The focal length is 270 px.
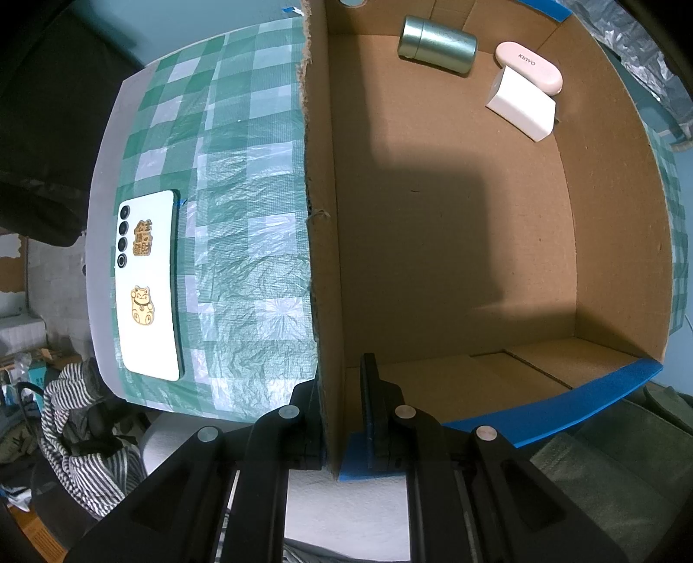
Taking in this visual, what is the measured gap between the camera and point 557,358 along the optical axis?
0.456 feet

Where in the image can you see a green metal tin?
(438, 42)

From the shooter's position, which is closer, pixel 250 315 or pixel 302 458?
pixel 302 458

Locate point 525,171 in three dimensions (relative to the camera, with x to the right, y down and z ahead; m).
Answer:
(0.152, -0.101, 0.167)

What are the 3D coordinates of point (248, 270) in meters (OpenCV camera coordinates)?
(-0.067, -0.015, 0.178)

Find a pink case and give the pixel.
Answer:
(529,68)

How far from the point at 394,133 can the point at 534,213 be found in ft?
0.43

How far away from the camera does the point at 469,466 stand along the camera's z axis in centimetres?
6.1

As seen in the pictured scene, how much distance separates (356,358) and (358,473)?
10.6cm

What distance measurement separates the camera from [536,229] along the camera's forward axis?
0.560 ft

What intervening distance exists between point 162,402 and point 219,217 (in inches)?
6.87

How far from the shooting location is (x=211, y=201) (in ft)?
0.57

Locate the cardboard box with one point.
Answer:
(455, 242)

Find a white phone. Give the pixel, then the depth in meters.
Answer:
(147, 285), 0.174 meters

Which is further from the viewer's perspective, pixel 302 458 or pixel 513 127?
pixel 513 127

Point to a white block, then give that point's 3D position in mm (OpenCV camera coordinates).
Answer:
(522, 103), at (144, -151, 136)

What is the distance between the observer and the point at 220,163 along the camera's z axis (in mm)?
172

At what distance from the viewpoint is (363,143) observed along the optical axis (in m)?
0.17

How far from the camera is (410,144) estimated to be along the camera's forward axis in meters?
0.17

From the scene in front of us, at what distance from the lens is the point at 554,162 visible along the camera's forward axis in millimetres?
165
